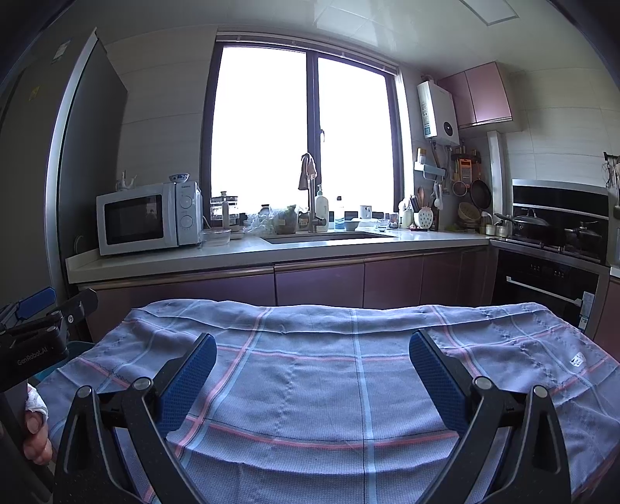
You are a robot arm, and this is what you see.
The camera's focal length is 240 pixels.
the surface at (508,289) distance to camera: 111.2 centimetres.
the surface at (298,276) distance to camera: 78.6 centimetres.
estimated 3D distance, the surface at (298,276) to the surface at (166,161): 96.1 centimetres.
the surface at (387,266) depth from viewpoint: 92.4 centimetres.
the surface at (369,137) distance from lens: 156.2 centimetres.
direct distance the surface at (204,355)–the surface at (508,289): 163.9 centimetres.
farther one between the surface at (204,355) and the surface at (435,129): The surface at (435,129).
